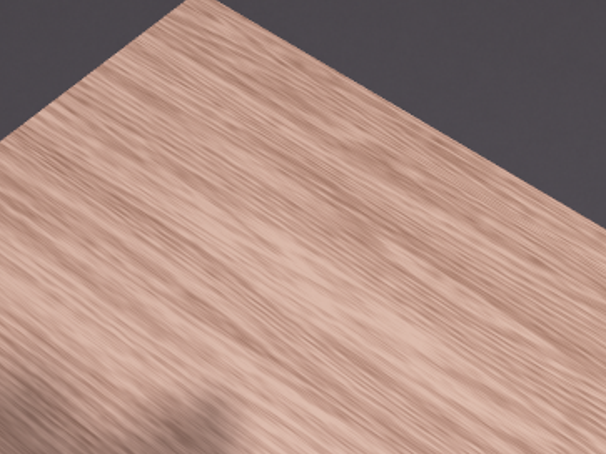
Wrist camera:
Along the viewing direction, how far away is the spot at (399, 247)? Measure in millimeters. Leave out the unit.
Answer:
279
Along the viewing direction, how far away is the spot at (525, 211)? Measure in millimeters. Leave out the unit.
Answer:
300
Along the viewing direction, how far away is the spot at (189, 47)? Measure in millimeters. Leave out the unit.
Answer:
321
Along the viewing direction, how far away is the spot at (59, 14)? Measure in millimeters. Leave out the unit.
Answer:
320
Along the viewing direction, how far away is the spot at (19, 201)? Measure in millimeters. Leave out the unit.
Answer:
262
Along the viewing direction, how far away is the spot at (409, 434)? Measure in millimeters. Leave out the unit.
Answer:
238
